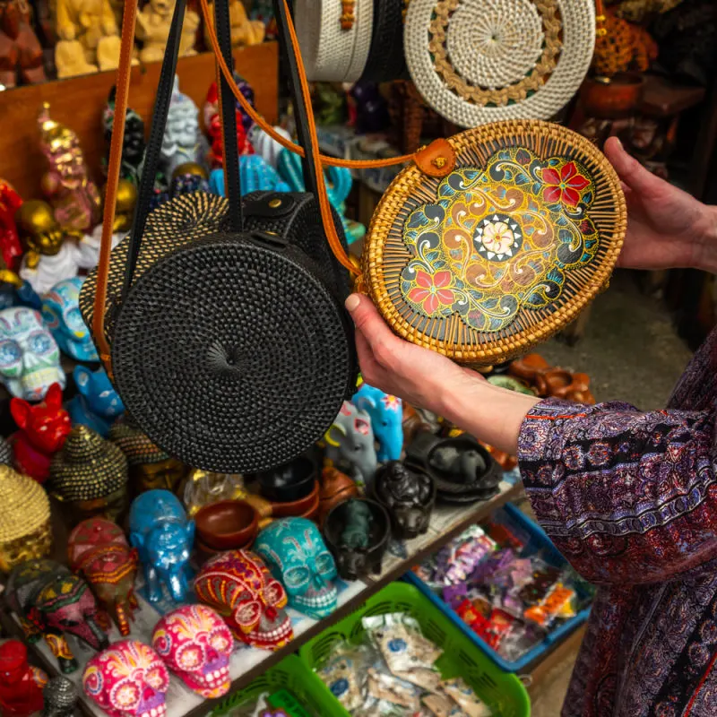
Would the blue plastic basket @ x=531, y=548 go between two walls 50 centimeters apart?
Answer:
Yes.
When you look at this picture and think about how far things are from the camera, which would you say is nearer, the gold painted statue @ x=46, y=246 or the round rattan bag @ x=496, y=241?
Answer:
round rattan bag
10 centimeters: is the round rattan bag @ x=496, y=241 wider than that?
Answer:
Yes.
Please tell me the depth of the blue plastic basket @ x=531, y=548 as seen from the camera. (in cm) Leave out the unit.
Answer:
152
